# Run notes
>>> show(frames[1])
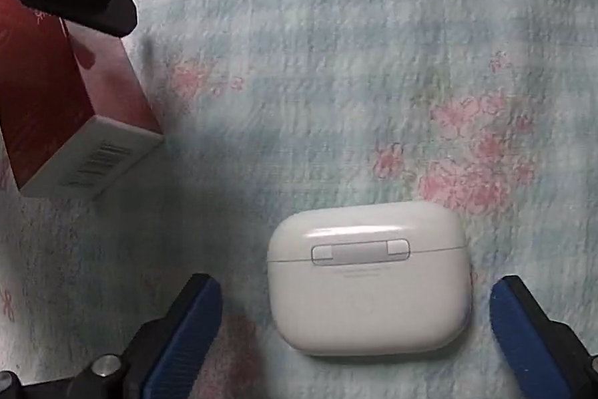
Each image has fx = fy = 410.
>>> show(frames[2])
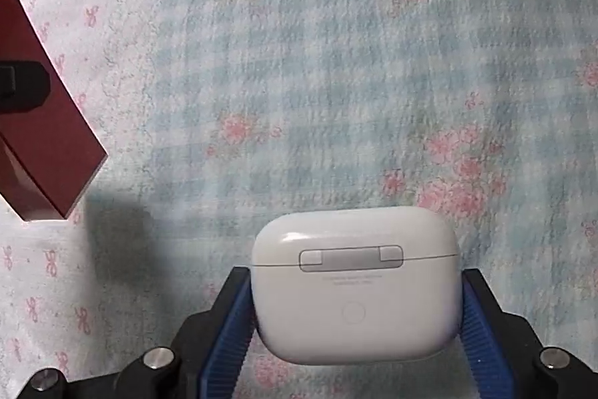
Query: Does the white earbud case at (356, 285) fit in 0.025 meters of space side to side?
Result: no
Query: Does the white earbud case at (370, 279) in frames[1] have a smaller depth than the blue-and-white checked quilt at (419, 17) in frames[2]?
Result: yes
